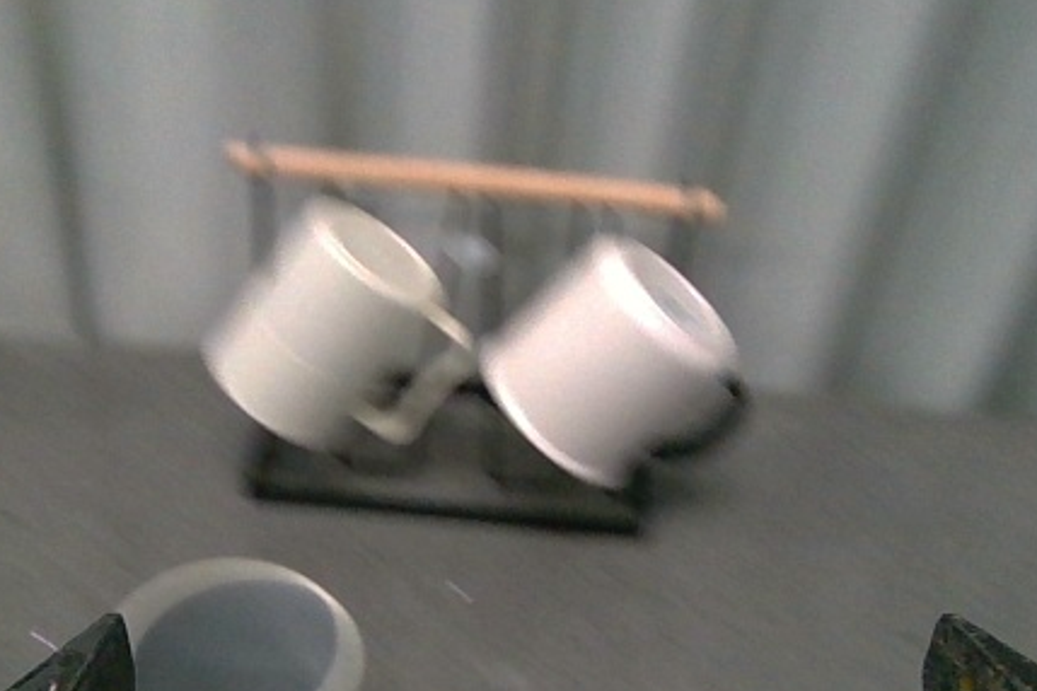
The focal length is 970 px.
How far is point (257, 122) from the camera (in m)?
0.579
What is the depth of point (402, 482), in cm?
55.6
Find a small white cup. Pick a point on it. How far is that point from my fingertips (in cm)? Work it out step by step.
Where the fingertips would meet: at (507, 638), depth ≈ 10.0 cm
Small white cup: at (320, 327), depth ≈ 45.3 cm
Forward = object depth - fingertip depth = 45.3 - 10.0 = 35.3 cm
Right of the fingertips ≈ -6.0 cm
Down from the fingertips ≈ -6.7 cm
Distance = √(forward² + right² + down²) = √(35.3² + (-6.0)² + (-6.7)²) = 36.4 cm
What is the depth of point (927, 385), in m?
0.683
